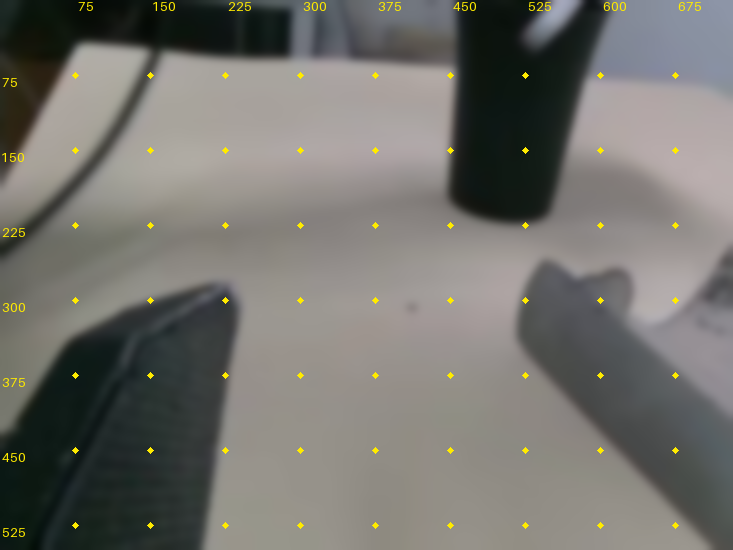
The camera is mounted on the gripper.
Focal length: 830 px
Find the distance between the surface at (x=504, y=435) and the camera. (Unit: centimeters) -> Looks like 28.3 cm.
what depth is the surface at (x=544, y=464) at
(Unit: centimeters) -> I'd estimate 27.0 cm.
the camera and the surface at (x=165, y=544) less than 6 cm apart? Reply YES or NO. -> NO.
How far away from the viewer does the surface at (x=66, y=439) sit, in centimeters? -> That's 6.6 cm.
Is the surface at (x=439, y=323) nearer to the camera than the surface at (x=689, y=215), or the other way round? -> The surface at (x=439, y=323) sits closer.
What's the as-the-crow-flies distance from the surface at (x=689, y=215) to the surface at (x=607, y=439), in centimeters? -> Around 24.0 cm.
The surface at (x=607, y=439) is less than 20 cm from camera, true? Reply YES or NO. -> NO.
